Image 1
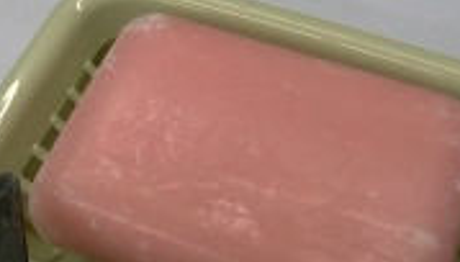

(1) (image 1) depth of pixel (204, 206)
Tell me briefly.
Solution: Along the camera's viewing axis, pixel (204, 206) is 3.9 inches out.
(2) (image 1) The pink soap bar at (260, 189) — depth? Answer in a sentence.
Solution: The distance from the camera to the pink soap bar at (260, 189) comes out to 3.9 inches.
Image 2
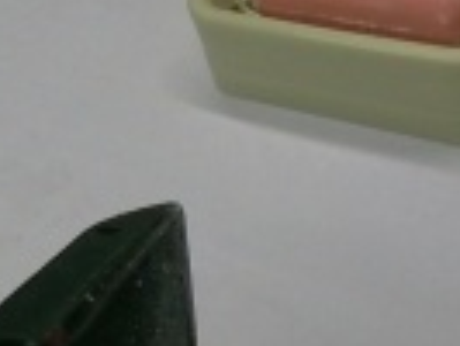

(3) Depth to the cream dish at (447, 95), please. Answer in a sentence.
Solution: Judging by eye, the cream dish at (447, 95) is 8.6 inches from the camera.
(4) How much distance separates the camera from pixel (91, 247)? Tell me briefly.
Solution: The distance between the lens and pixel (91, 247) is 3.5 inches.
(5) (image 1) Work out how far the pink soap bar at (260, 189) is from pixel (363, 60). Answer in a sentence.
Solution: The vector from the pink soap bar at (260, 189) to pixel (363, 60) has a length of 1.9 inches.
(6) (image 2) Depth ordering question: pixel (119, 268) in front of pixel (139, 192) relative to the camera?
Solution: Yes.
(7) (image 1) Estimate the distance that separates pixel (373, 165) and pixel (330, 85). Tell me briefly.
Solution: Pixel (373, 165) and pixel (330, 85) sit about 0.7 inches from each other.
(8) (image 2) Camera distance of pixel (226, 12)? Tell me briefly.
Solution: The distance from the camera to pixel (226, 12) is 10.3 inches.
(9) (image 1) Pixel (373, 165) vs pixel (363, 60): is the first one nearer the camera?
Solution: Yes.
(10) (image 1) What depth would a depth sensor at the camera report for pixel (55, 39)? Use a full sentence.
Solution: The distance from the camera to pixel (55, 39) comes out to 5.4 inches.
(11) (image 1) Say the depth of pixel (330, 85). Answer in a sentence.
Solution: Seen from the camera, pixel (330, 85) lies at a depth of 4.3 inches.
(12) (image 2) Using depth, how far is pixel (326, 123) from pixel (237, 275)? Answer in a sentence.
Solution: Measured point to point, pixel (326, 123) and pixel (237, 275) are 2.5 inches apart.
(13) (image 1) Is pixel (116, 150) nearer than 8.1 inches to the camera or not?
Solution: Yes.
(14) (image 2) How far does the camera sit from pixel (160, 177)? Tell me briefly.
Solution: In camera coordinates, pixel (160, 177) has a depth of 10.4 inches.
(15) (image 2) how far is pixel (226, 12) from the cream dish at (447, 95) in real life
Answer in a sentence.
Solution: The distance separating the cream dish at (447, 95) and pixel (226, 12) is roughly 3.3 inches.
